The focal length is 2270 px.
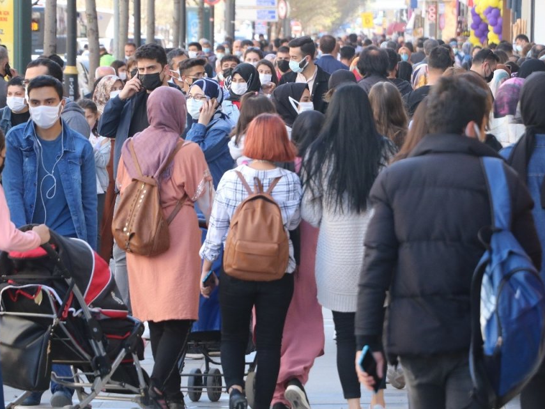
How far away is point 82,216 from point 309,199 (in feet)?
6.61

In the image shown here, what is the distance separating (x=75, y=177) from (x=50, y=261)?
5.20ft

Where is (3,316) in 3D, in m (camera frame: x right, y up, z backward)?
(-1.35, -0.56, -11.42)

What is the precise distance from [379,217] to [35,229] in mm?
3150

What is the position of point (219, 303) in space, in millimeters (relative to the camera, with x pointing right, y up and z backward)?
(-282, -528, -12100)

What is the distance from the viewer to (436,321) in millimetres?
7816

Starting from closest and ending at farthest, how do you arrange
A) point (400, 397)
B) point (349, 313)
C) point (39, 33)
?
1. point (349, 313)
2. point (400, 397)
3. point (39, 33)

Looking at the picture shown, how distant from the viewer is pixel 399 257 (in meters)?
8.05

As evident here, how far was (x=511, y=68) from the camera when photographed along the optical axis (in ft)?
82.0

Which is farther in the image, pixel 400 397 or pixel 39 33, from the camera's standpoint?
pixel 39 33

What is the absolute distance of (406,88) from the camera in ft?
71.7

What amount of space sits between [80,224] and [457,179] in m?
5.37

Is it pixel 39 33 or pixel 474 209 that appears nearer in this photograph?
pixel 474 209

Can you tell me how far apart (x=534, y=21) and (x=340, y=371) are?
53237 millimetres

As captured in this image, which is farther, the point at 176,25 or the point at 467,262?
the point at 176,25

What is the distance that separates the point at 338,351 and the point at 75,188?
7.00 feet

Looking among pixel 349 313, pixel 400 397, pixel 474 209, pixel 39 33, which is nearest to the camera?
pixel 474 209

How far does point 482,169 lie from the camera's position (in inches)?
312

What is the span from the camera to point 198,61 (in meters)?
20.3

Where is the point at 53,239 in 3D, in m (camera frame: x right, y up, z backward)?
(-1.08, -0.17, -11.23)

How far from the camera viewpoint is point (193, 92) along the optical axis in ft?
53.6

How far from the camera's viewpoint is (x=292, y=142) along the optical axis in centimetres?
1211

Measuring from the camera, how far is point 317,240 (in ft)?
39.0
